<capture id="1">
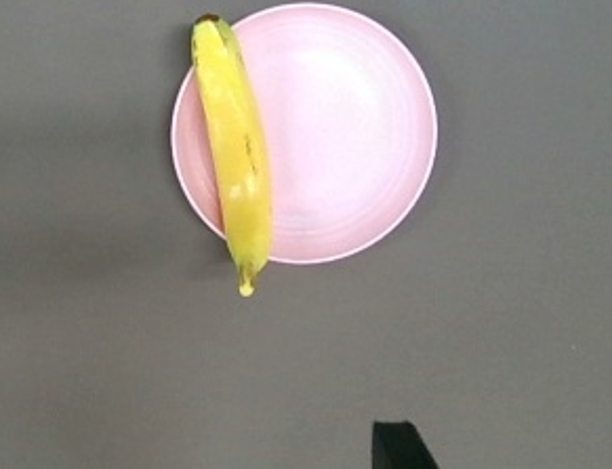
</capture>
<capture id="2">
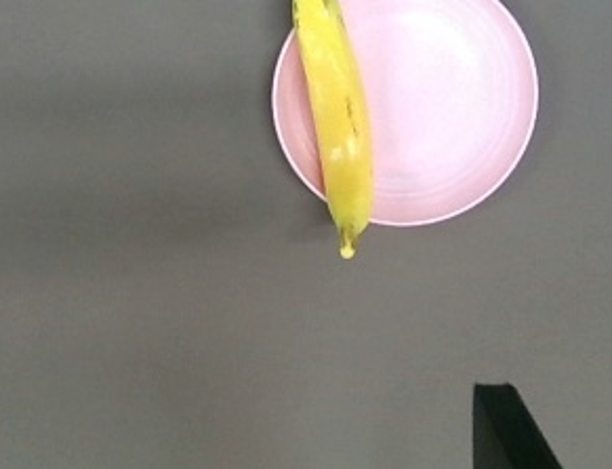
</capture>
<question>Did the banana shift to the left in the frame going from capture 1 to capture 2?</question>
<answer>No.</answer>
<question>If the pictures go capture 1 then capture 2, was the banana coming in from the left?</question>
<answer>Yes.</answer>
